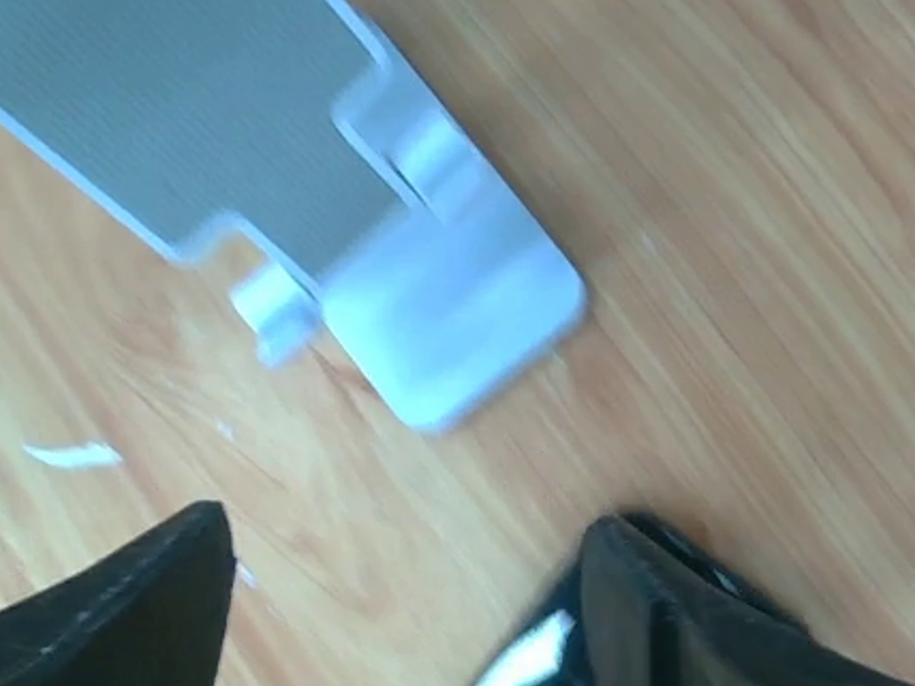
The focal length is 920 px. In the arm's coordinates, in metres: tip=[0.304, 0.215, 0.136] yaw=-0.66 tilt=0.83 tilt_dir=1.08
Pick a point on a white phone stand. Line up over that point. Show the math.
White phone stand: pixel (144, 30)
Where the gripper would land: (502, 450)
Error right in the picture ~ -0.054 m
Error up in the picture ~ 0.090 m
Picture right, in the arm's axes = (cos(yaw), sin(yaw)) = (cos(-0.66), sin(-0.66)) = (0.790, -0.613)
Picture up, in the arm's axes = (-sin(yaw), cos(yaw)) = (0.613, 0.790)
Move = error right * picture right + error up * picture up = -0.054 * (0.790, -0.613) + 0.090 * (0.613, 0.790) = (0.013, 0.104) m
New position = tip + move = (0.304, 0.215) + (0.013, 0.104) = (0.317, 0.319) m
Length of the move = sqrt(0.013**2 + 0.104**2) = 0.105 m
Already lined up (within 0.02 m)? 0.105 >= 0.02, so no
